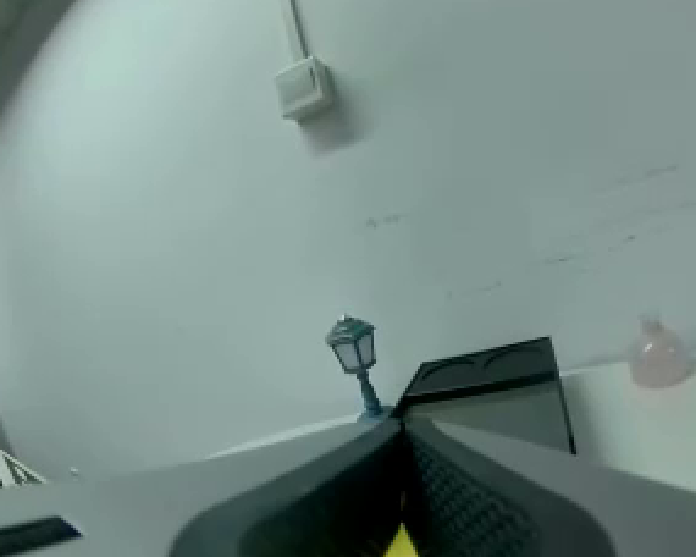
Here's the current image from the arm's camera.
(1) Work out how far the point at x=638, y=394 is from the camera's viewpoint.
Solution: 37.3 cm
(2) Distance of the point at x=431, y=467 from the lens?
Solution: 9.1 cm
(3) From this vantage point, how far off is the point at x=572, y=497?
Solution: 5.9 cm
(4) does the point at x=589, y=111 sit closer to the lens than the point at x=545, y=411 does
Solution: No
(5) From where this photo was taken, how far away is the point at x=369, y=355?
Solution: 56.0 cm
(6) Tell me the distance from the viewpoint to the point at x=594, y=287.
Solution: 47.8 cm
